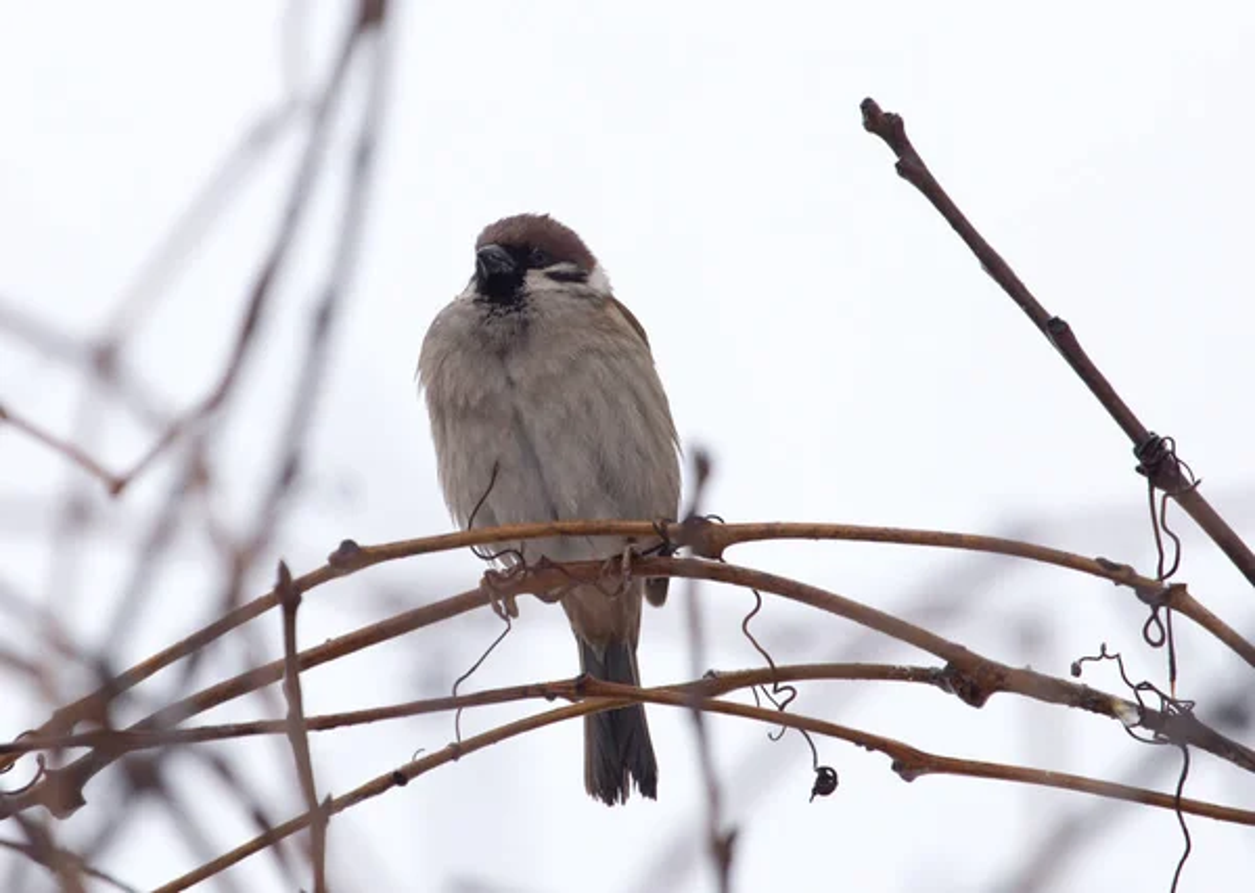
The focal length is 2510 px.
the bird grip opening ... 52 mm
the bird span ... 130 mm
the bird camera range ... 541 mm
